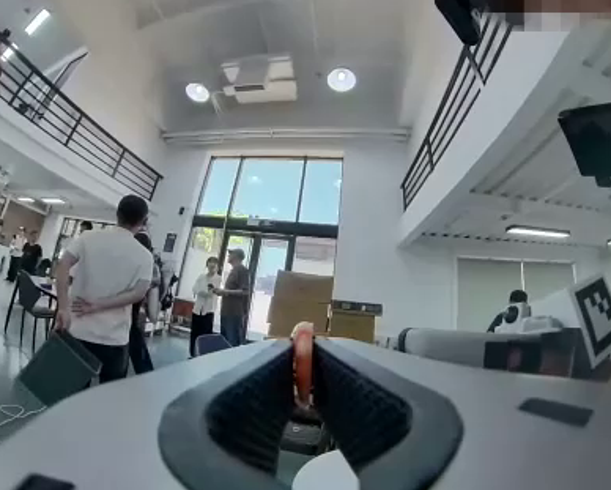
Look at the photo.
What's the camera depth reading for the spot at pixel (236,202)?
5.27 meters.
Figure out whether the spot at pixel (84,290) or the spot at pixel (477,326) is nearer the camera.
The spot at pixel (84,290).
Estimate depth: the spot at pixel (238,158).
5.50 meters.
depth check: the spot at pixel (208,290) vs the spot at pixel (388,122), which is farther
The spot at pixel (388,122).
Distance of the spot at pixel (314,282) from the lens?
3.14 meters.
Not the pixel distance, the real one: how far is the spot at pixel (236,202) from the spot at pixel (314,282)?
3.09 meters.
